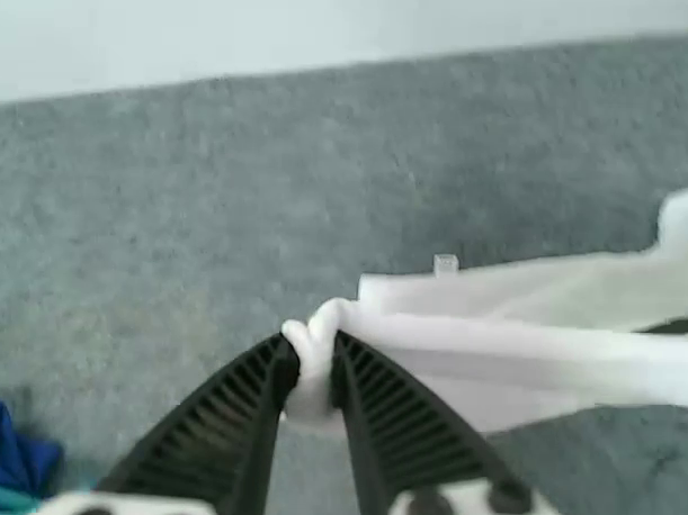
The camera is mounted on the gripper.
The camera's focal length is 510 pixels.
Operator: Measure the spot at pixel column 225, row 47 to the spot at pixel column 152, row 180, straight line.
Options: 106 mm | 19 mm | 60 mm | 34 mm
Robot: 106 mm
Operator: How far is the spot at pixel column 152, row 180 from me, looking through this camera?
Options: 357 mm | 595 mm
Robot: 357 mm
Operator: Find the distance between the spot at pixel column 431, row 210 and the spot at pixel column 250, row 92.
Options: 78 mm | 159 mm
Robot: 159 mm
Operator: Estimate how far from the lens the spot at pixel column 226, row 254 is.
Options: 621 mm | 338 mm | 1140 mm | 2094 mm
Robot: 338 mm
